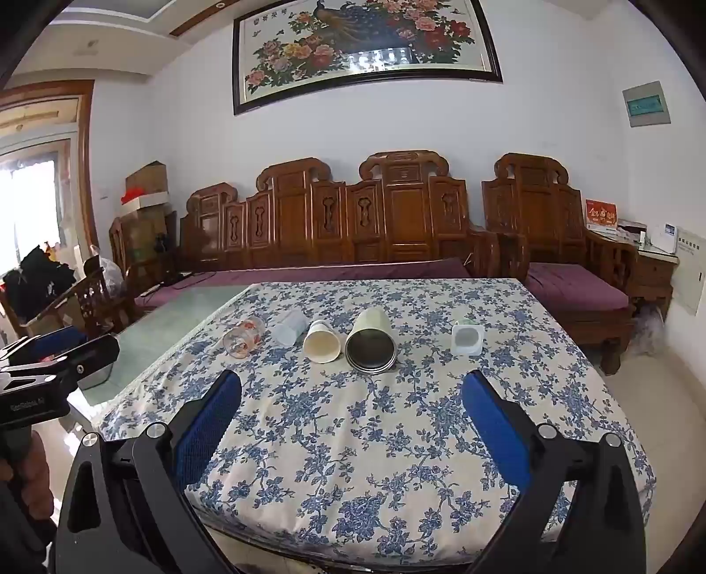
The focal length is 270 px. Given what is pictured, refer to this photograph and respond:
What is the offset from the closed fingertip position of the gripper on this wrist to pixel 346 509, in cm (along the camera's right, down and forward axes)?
(-0.7, 20.4, 11.0)

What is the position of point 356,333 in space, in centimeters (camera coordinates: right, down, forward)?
(0.9, 6.3, 47.2)

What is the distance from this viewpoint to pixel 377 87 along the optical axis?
1293 millimetres

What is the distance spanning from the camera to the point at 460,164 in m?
1.371

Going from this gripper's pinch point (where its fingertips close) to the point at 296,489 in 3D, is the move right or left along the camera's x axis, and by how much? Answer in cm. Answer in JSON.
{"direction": "left", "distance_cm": 6.8}

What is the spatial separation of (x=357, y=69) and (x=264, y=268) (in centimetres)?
145.4

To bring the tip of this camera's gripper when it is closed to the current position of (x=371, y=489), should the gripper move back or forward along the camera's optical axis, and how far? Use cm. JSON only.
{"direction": "forward", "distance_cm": 13.4}

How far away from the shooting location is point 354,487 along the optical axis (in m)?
0.268

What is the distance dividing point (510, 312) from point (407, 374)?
0.366m

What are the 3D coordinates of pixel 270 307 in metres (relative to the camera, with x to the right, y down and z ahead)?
(-0.245, 0.031, 0.800)

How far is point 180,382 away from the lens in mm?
474

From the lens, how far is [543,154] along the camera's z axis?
3.906 ft

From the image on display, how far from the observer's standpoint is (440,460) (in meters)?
0.288

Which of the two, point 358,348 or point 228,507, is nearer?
point 228,507

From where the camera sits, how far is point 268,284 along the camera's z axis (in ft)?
3.301

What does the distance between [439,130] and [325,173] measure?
29.36 inches

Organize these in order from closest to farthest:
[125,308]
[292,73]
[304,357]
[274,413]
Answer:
[274,413]
[304,357]
[292,73]
[125,308]

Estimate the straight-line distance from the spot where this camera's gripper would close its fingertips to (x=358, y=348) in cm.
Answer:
35.7

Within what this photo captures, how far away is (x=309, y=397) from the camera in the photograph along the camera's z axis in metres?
0.432

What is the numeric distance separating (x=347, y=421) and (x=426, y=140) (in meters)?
1.555

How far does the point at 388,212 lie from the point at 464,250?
0.483 metres

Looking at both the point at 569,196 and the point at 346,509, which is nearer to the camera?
the point at 346,509

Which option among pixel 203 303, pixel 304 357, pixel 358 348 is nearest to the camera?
pixel 358 348

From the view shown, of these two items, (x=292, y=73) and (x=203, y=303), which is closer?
(x=203, y=303)

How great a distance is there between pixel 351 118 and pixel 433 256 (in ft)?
3.223

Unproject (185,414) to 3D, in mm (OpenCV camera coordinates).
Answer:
(-57, 40, 74)

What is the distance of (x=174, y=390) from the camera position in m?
0.449
